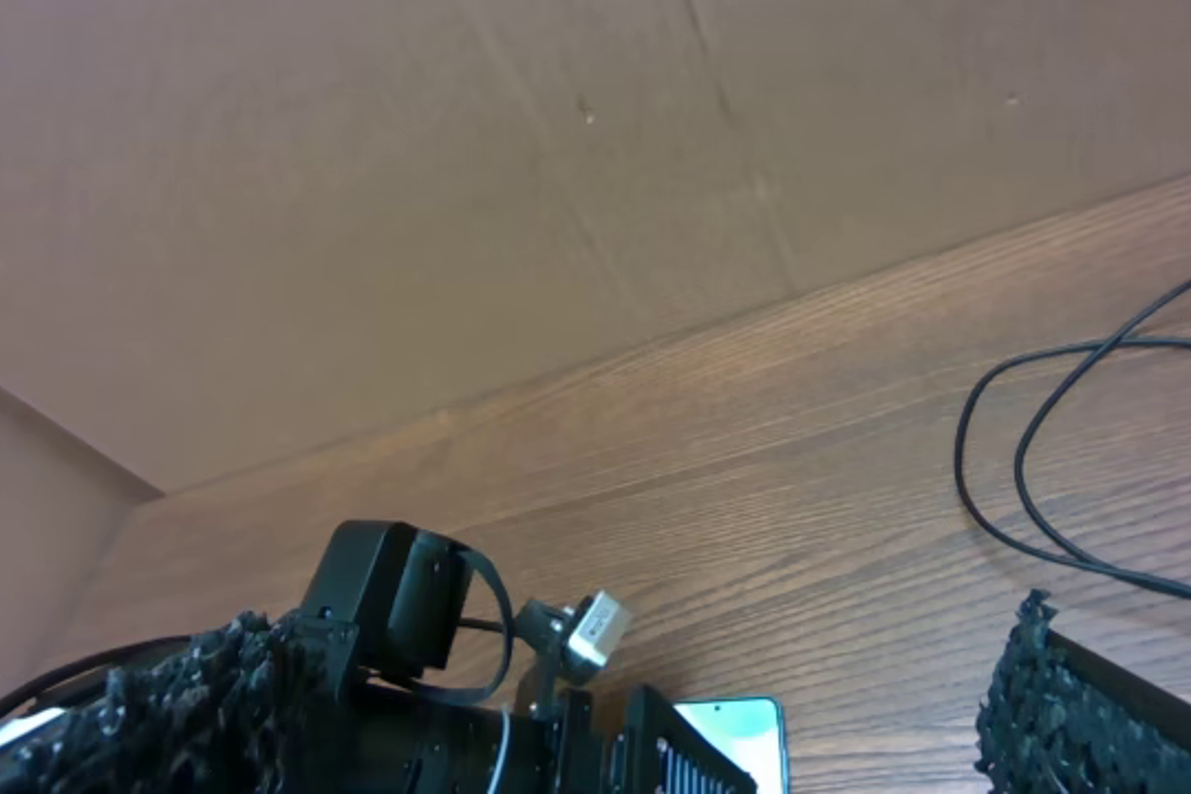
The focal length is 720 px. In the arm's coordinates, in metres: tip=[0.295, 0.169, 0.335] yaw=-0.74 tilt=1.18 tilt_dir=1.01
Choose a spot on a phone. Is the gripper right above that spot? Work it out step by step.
Phone: pixel (739, 726)
Where the gripper would land: below the image
Offset right in the image ≈ -0.095 m
Offset up in the image ≈ 0.092 m
Image right, in the arm's axes = (cos(yaw), sin(yaw)) = (cos(-0.74), sin(-0.74)) = (0.738, -0.674)
Image up, in the arm's axes = (-sin(yaw), cos(yaw)) = (0.674, 0.738)
Move = offset right × image right + offset up × image up = -0.095 × (0.738, -0.674) + 0.092 × (0.674, 0.738) = (-0.008, 0.132) m
Goal = tip + move = (0.295, 0.169) + (-0.008, 0.132) = (0.287, 0.301) m
Distance to move = √((-0.008)² + 0.132²) = 0.132 m
Lined up (within 0.02 m)? 0.132 ≥ 0.02, so no
